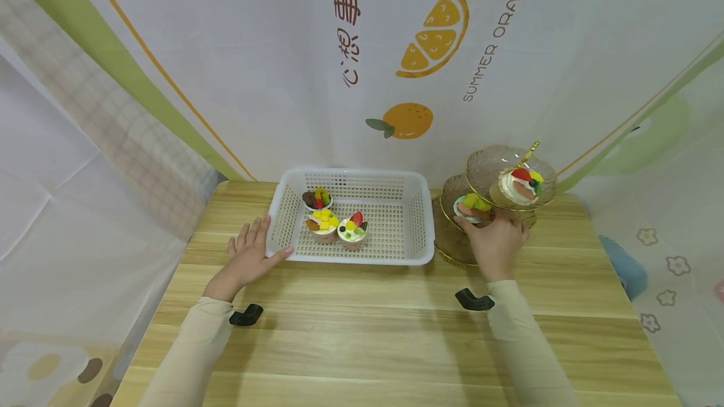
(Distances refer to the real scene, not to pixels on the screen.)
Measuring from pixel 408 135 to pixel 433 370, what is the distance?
50.6cm

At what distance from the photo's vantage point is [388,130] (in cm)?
55.5

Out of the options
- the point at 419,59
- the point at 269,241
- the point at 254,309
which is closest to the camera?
the point at 419,59

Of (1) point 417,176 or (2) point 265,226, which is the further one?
(1) point 417,176

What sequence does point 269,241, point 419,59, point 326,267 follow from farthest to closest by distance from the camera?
point 326,267
point 269,241
point 419,59

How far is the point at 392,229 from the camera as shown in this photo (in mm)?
698

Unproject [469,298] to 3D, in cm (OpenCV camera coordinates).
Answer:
(17.6, 17.5, 45.3)

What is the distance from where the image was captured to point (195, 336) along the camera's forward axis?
39.1 centimetres

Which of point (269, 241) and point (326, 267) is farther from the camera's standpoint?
point (326, 267)

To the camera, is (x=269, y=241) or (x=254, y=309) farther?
(x=269, y=241)

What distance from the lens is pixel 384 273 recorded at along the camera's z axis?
0.643 m

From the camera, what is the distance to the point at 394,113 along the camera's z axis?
51.4cm

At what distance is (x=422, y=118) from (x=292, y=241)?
41.3cm

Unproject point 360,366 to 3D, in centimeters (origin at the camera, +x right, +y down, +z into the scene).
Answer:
(-0.3, 34.0, 51.8)

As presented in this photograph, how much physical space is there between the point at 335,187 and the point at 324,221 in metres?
0.131

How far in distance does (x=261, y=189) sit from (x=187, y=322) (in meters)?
0.433

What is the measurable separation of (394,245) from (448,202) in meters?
0.171

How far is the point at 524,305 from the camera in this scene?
431mm

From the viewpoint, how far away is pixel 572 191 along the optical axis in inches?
28.88

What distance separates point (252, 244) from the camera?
1.774ft

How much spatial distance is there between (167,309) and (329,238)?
14.33 inches

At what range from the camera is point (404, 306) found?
58.8 centimetres

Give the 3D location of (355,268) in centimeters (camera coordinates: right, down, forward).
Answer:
(-1.4, 16.9, 64.6)
